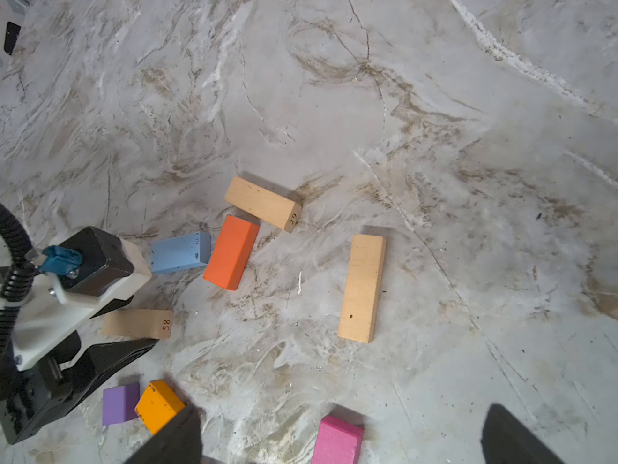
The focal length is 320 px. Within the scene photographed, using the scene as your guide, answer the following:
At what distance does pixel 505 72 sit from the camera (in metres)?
0.24

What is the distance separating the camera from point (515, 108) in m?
0.23

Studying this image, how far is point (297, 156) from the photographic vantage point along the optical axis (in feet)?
1.00

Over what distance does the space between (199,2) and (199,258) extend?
0.32 meters

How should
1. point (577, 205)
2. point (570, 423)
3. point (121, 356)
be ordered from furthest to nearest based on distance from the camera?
point (121, 356) > point (577, 205) > point (570, 423)

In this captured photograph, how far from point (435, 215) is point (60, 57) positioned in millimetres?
606

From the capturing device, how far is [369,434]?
221 mm

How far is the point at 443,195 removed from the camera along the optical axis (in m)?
0.24

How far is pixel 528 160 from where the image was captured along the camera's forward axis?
217 mm

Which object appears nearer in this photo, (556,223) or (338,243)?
(556,223)

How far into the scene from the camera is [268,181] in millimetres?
314

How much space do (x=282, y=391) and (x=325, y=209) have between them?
146mm

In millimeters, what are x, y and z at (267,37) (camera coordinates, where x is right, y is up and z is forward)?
(-43, 198, 359)

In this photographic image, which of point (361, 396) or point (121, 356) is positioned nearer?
point (361, 396)

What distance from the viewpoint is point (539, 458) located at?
6.4 centimetres

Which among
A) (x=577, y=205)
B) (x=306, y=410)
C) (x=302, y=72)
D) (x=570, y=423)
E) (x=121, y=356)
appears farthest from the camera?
(x=302, y=72)

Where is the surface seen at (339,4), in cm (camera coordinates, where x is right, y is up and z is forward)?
(3.3, 21.5, 32.6)

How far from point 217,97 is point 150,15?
0.642 ft

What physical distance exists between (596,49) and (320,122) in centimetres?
22.0

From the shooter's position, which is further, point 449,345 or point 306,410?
point 306,410

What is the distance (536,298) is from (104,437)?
402 mm

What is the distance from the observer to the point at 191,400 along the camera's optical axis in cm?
29.3

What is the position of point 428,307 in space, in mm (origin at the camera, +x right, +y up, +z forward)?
(89, -52, 224)
